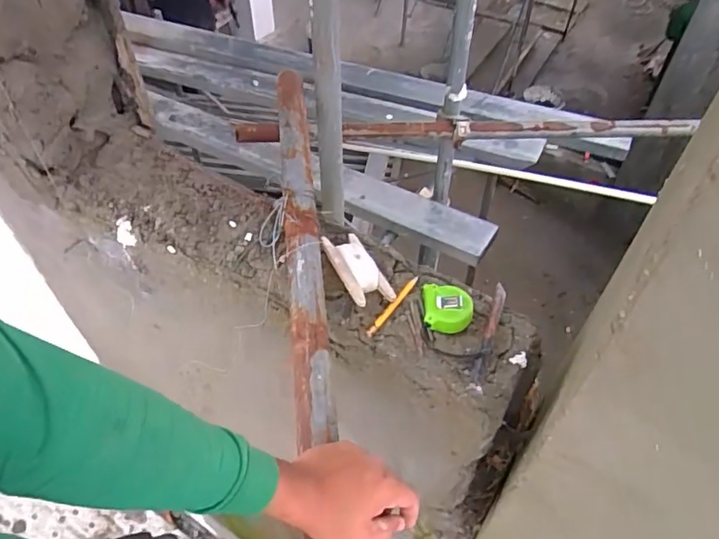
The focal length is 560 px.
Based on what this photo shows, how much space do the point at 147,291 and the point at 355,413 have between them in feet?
1.44

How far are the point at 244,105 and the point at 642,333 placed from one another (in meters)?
1.92

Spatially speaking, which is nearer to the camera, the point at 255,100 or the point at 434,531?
the point at 434,531

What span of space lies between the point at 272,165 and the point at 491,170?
73.2cm

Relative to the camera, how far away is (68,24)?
828mm

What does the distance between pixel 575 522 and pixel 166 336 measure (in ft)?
2.50

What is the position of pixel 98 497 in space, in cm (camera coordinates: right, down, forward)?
(-19.3, 16.9, 41.2)

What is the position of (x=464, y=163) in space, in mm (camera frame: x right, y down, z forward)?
(341, -344, 1802)

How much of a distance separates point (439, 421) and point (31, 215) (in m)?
0.84

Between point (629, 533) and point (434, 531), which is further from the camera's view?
point (434, 531)

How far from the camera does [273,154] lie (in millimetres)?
1897

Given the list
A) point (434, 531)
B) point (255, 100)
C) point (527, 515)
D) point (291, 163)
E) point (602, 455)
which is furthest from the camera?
point (255, 100)

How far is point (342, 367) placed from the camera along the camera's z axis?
30.88 inches

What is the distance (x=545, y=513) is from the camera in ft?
2.40

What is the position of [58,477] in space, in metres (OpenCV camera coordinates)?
(-0.205, 0.142, 0.380)

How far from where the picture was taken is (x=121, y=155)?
3.080 ft

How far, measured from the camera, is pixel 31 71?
80.8 centimetres

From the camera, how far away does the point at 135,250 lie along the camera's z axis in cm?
89.4

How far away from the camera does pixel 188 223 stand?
2.822 ft

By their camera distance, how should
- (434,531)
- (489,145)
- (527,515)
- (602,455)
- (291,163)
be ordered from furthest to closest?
(489,145)
(434,531)
(291,163)
(527,515)
(602,455)

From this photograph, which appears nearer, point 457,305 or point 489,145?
point 457,305

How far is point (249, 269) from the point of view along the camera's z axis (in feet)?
2.68

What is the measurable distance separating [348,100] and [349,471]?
1.75 metres
